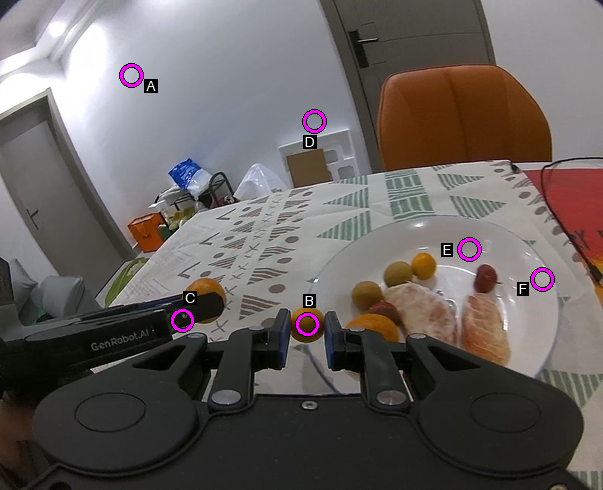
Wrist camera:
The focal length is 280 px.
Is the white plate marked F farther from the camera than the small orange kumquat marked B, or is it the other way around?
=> Probably the white plate.
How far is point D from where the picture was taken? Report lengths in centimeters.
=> About 156 centimetres from the camera.
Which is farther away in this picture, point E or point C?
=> Point E is more distant.
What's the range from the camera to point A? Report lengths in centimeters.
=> Looks like 151 centimetres.
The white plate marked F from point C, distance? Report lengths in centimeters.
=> Straight line: 26 centimetres.
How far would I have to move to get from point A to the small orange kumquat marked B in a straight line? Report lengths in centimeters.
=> Estimated: 236 centimetres.
